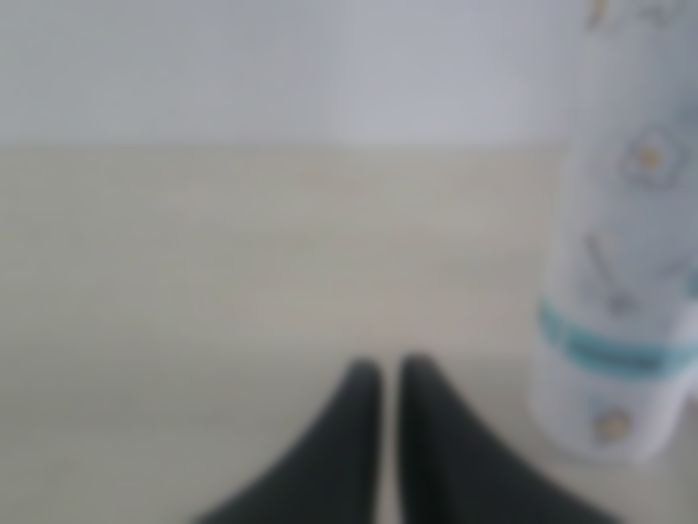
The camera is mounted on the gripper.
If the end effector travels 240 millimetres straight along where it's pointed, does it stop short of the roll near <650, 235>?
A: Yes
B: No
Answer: B
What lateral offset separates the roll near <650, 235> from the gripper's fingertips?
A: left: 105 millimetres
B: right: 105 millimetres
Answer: B
